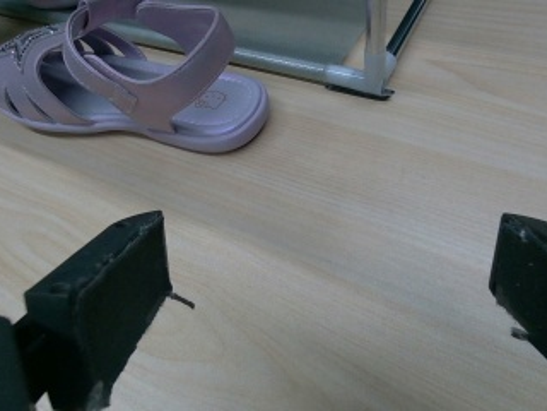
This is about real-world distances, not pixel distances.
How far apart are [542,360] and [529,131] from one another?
112 mm

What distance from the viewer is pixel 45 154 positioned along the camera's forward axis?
0.750 ft

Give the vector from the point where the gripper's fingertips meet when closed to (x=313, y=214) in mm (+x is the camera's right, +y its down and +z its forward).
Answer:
(3, -2, 60)

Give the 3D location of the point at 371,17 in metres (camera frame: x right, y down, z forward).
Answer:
(0.047, -0.089, 0.174)

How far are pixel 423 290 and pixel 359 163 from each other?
70 mm

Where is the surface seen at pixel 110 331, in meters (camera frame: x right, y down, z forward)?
(-0.030, 0.023, 0.070)

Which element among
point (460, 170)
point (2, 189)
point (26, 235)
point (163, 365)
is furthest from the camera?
point (2, 189)

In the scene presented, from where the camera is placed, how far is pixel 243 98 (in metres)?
0.201

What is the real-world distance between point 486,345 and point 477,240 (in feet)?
0.141

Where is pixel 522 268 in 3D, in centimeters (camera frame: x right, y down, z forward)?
(5.6, 1.4, 8.0)

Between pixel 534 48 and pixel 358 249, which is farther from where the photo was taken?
pixel 534 48

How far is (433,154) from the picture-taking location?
7.07 inches

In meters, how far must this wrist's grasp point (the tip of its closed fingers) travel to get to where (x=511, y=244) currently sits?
0.049

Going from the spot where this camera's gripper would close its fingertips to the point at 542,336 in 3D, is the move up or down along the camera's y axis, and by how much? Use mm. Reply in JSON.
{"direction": "down", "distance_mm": 22}

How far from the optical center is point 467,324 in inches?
5.24

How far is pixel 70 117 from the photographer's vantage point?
0.215 meters

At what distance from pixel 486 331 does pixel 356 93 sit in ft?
0.463

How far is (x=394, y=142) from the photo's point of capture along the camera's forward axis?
7.39 inches

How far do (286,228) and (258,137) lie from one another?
2.41 inches

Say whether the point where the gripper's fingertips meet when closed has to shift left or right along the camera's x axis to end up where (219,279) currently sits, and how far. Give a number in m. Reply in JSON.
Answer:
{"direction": "left", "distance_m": 0.038}

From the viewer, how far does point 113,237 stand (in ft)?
0.262

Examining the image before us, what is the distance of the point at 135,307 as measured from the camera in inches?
3.12

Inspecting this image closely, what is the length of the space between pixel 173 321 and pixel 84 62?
0.118 metres

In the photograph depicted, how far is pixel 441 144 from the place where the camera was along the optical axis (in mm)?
182

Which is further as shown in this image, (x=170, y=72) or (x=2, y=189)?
(x=2, y=189)

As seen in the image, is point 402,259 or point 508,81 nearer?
point 402,259

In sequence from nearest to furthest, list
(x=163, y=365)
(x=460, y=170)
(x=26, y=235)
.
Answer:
1. (x=163, y=365)
2. (x=460, y=170)
3. (x=26, y=235)
